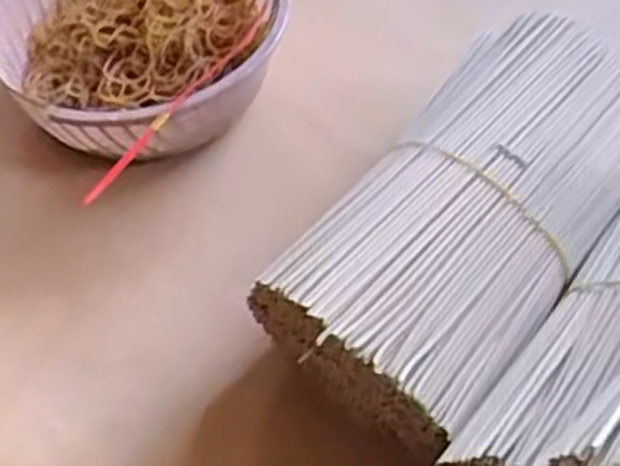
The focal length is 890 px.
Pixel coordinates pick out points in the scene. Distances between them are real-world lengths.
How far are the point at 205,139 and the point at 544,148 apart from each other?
29.2cm

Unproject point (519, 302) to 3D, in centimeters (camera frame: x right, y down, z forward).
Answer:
(13.1, 4.4, 55.5)

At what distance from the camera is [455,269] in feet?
1.789

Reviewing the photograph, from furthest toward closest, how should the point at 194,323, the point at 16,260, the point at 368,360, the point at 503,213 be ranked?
the point at 16,260
the point at 194,323
the point at 503,213
the point at 368,360

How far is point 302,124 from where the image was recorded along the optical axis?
75.2 cm

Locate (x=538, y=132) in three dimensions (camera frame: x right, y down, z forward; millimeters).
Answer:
(153, -67, 592)

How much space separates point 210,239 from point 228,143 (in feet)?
0.345

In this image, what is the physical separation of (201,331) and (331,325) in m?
0.161

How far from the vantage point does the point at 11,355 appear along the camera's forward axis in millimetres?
652

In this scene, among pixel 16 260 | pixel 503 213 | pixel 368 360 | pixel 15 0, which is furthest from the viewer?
pixel 15 0

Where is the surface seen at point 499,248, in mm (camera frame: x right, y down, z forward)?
(119, 10, 557)

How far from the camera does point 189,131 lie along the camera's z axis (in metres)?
0.723

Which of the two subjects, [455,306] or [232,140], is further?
[232,140]

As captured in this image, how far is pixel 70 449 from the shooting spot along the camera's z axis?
23.65 inches

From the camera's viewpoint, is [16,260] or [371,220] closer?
[371,220]

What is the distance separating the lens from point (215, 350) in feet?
2.072

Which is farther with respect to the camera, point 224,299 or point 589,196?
point 224,299

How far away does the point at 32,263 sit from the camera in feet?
2.307

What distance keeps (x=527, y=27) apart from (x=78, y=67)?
38.1 cm

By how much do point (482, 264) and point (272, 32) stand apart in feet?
0.880

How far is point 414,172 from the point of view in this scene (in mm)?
581

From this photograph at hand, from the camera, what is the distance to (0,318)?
0.676m

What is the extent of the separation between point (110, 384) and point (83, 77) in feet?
0.925
